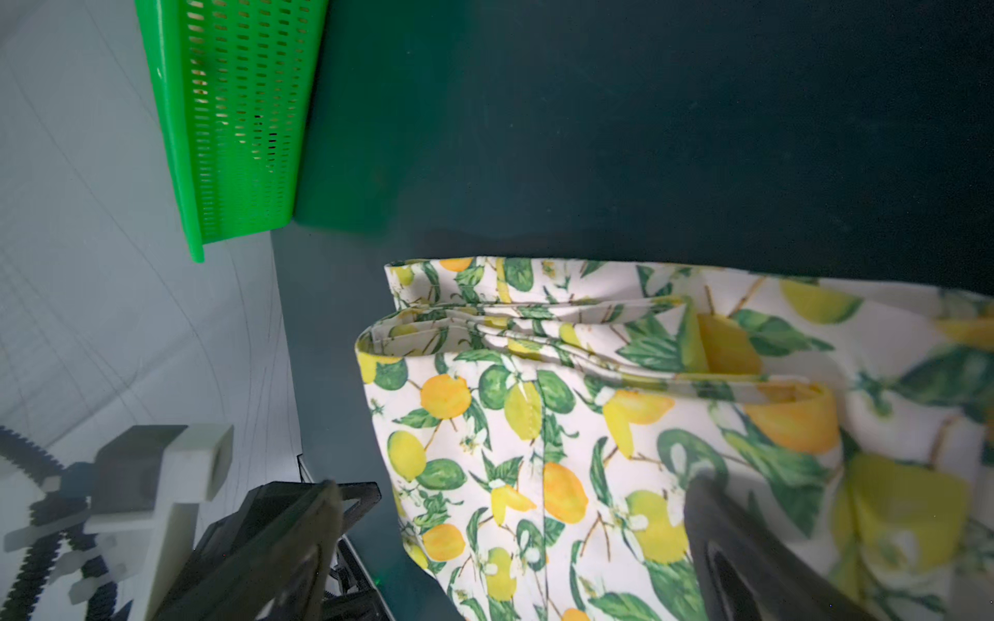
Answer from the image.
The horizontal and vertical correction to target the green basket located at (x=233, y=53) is 19 centimeters left and 12 centimeters up.
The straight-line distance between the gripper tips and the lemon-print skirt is 4 centimeters.
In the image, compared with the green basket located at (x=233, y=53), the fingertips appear lower.
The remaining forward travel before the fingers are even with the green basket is 24 centimeters.
